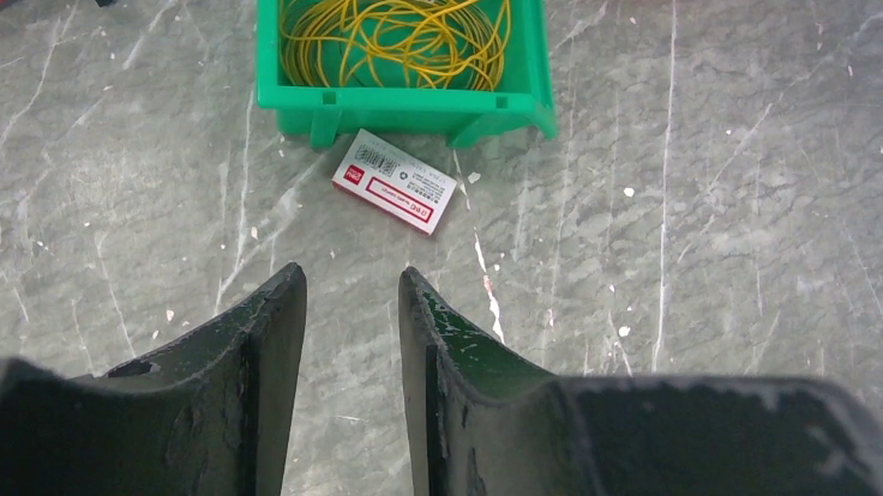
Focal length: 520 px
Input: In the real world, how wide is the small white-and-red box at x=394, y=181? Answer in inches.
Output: around 1.5 inches
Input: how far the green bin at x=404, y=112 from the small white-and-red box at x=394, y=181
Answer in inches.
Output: around 1.9 inches
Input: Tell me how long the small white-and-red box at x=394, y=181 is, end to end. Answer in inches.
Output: around 2.7 inches
